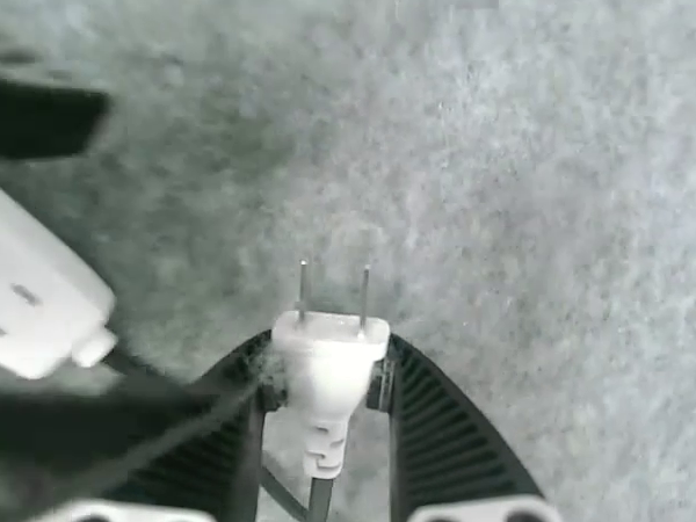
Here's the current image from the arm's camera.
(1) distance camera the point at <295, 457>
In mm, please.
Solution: 187 mm or so.
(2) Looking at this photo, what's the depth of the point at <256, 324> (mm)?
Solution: Its depth is about 176 mm.
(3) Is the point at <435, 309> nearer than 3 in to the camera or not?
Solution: Nope
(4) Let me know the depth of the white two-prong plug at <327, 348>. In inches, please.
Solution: The white two-prong plug at <327, 348> sits about 4.5 in away.
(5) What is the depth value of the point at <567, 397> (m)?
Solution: Somewhere near 0.207 m.
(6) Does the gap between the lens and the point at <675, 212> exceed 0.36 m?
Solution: Nope
